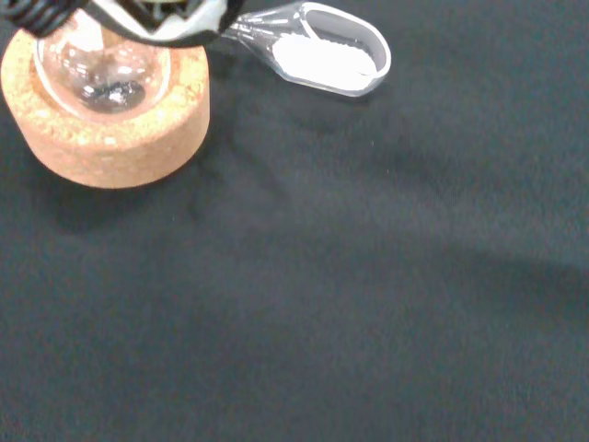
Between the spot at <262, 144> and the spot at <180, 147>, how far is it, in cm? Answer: 3.9 cm
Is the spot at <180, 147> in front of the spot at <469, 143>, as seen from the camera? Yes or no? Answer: yes
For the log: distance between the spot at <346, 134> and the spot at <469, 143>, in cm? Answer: 5.9 cm
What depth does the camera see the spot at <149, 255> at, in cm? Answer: 21.9 cm
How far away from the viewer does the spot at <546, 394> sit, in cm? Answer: 21.6 cm
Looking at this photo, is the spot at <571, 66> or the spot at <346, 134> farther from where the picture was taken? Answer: the spot at <571, 66>
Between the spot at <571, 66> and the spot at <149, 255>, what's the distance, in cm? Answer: 23.7 cm
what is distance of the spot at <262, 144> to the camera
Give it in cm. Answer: 25.0 cm
